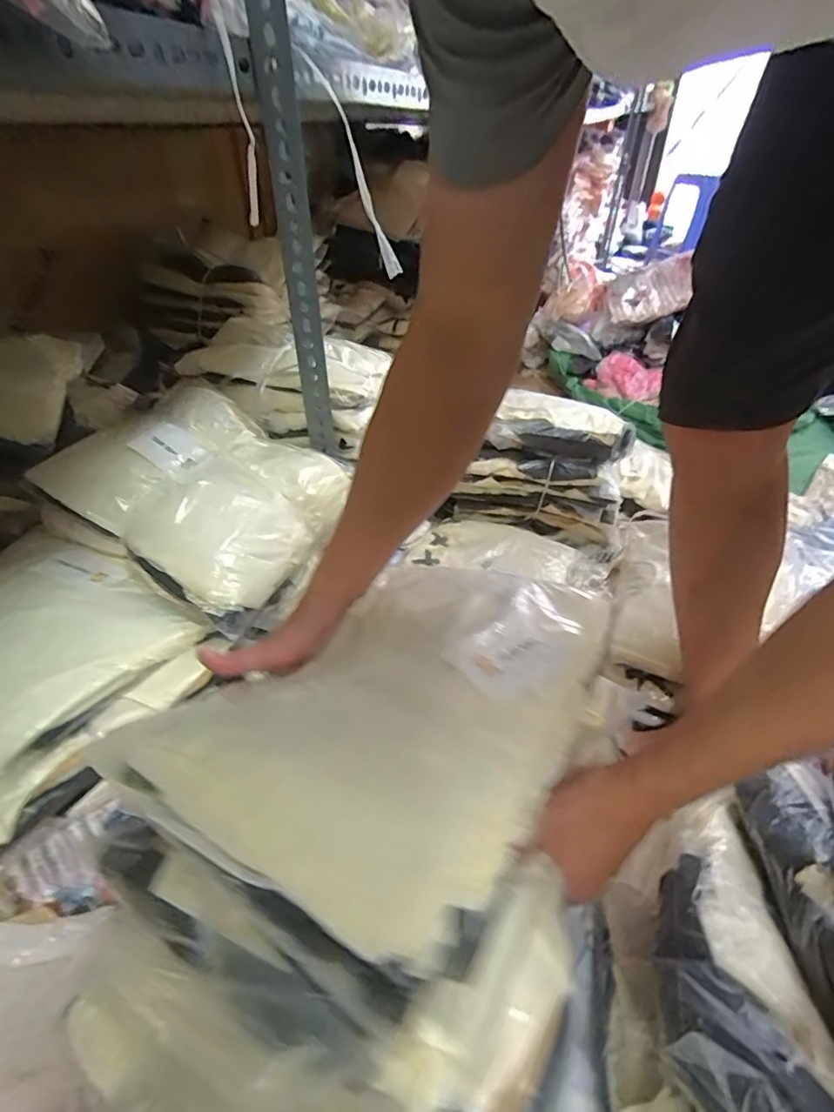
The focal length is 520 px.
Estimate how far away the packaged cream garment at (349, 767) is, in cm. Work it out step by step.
Edges: (596, 595), (362, 960)
Actual span ≈ 30.7 cm
Apparent span = √((596 - 362)² + (960 - 595)²) = 434 px
Distance from the camera = focal length × actual span / apparent span = 520 × 30.7 / 434 = 36.8 cm
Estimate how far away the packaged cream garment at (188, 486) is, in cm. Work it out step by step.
Edges: (55, 453), (261, 609)
Actual span ≈ 31.2 cm
Apparent span = √((261 - 55)² + (609 - 453)²) = 258 px
Distance from the camera = focal length × actual span / apparent span = 520 × 31.2 / 258 = 62.9 cm
